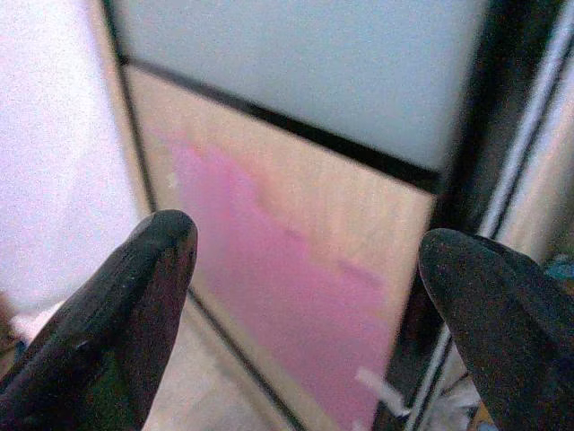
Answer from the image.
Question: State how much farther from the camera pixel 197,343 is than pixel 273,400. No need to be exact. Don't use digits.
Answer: one hundred ninety-two millimetres

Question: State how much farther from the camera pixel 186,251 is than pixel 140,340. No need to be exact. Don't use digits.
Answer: twenty-four millimetres

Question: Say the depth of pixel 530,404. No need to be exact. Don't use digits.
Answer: sixty-three millimetres

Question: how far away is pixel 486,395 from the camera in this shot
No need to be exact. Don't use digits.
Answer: seventy-six millimetres

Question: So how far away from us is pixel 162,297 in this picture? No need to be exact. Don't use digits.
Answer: seventy-four millimetres

